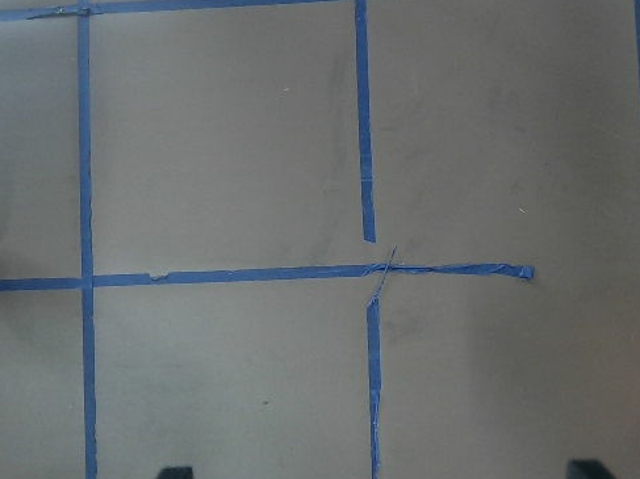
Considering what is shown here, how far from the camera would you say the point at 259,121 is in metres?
0.529

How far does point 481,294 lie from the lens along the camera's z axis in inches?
20.09

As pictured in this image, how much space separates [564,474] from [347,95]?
1.205ft

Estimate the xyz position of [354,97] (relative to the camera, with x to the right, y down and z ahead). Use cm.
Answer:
(2.9, -12.1, 52.5)

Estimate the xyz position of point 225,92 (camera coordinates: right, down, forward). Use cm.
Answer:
(-8.2, -12.7, 53.2)

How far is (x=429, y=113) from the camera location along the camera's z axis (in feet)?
1.709

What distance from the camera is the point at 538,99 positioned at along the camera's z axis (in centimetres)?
51.6

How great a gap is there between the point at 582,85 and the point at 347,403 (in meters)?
0.334

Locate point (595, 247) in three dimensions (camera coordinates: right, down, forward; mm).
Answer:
(231, 7, 506)

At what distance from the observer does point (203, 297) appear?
0.524 metres

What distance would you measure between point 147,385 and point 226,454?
0.296 feet

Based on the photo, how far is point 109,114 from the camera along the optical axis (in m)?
0.537

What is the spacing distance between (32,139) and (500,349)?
0.442 meters

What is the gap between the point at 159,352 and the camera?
1.719 ft

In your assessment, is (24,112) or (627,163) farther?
(24,112)

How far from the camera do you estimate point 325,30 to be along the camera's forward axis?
1.738 feet

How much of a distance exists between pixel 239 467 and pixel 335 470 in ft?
0.268

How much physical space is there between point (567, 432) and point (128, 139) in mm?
448

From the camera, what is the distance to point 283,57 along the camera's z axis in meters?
0.531
